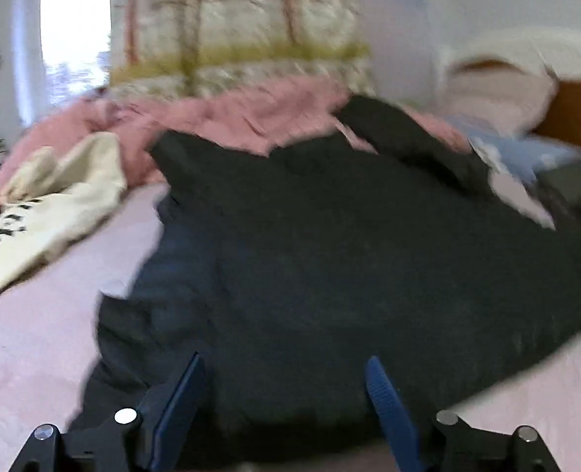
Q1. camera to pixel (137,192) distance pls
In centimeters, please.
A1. The depth is 64.6 cm.

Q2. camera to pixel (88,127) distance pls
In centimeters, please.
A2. The depth is 59.2 cm.

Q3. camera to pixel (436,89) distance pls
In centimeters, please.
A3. The depth is 138.5 cm.

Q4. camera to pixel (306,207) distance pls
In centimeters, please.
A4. The depth is 37.0 cm.

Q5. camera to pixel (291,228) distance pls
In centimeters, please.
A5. The depth is 32.2 cm.

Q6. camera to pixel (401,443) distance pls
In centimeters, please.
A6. The depth is 7.1 cm.

